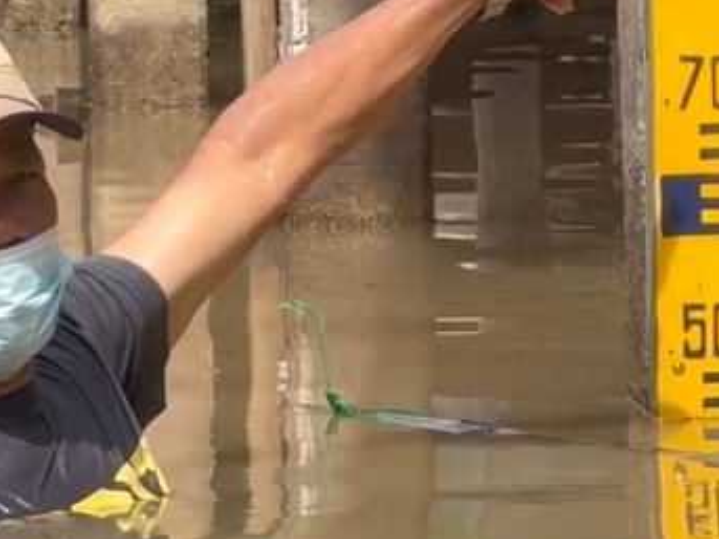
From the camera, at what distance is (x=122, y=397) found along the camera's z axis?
494 centimetres

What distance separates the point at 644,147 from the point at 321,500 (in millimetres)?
890

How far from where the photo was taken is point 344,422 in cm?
637

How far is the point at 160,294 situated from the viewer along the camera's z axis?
4946mm

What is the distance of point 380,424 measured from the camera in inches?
250

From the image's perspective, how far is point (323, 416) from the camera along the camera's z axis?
21.1 feet

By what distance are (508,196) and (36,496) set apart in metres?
4.49

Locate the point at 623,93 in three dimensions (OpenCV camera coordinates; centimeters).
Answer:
(47, -31, 624)

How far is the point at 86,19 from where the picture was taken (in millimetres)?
12517

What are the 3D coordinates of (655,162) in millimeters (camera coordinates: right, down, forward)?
(504, -183, 6048)

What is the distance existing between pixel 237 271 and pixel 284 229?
0.68 meters

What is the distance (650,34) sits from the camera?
6.04m

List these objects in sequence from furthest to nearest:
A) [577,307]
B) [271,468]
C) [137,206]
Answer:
[137,206]
[577,307]
[271,468]

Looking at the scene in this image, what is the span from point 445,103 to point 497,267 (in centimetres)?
300

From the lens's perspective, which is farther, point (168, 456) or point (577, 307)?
point (577, 307)

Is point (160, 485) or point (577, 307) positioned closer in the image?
point (160, 485)

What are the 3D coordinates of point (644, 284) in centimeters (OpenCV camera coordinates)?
(49, 3, 614)

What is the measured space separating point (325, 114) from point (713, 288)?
4.55 feet

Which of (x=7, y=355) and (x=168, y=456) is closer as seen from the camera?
(x=7, y=355)

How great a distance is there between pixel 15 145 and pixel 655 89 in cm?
178

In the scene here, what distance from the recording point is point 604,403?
6497 millimetres

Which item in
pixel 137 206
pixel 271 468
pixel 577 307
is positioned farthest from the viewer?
pixel 137 206

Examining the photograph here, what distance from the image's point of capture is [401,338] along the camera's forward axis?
7293 mm
